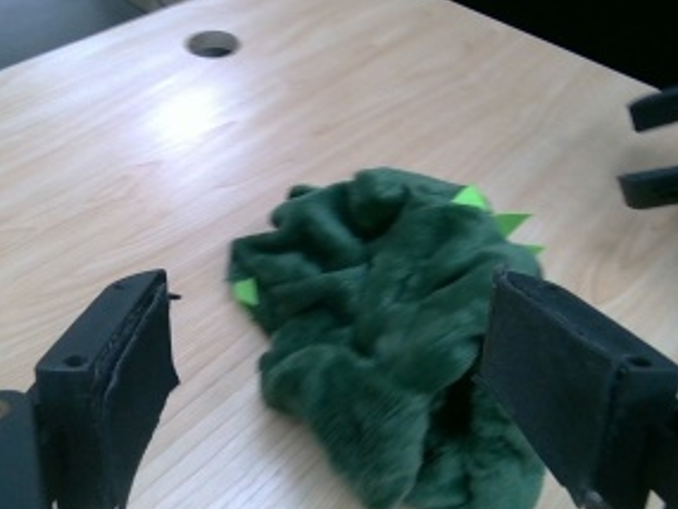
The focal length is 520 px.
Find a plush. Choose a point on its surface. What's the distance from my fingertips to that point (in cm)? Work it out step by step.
Where the fingertips would meet: pixel (318, 310), depth ≈ 11.4 cm
Plush: pixel (388, 310), depth ≈ 22.8 cm
Forward = object depth - fingertip depth = 22.8 - 11.4 = 11.4 cm
Right of the fingertips ≈ 4.1 cm
Down from the fingertips ≈ 0.8 cm
Distance = √(forward² + right² + down²) = √(11.4² + 4.1² + 0.8²) = 12.1 cm
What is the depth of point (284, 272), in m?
0.266
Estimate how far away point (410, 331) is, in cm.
21.3
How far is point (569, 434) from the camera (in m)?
0.077
